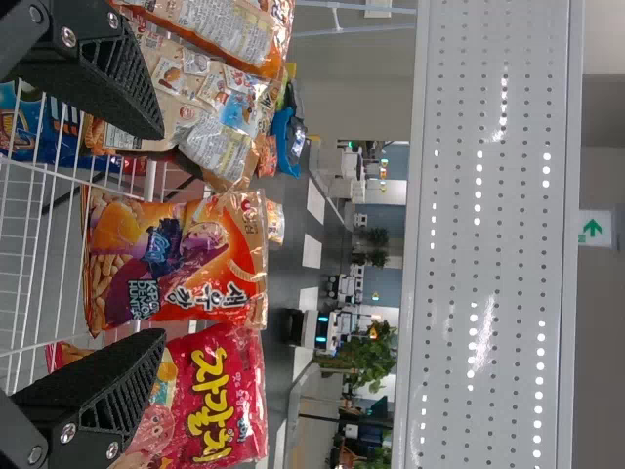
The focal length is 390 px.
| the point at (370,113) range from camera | 208 centimetres |
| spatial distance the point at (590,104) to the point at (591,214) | 80 centimetres |
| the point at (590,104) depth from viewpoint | 178 centimetres |
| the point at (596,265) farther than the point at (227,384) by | 179 centimetres |
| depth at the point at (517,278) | 44 centimetres |
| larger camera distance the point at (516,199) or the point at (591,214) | the point at (591,214) |
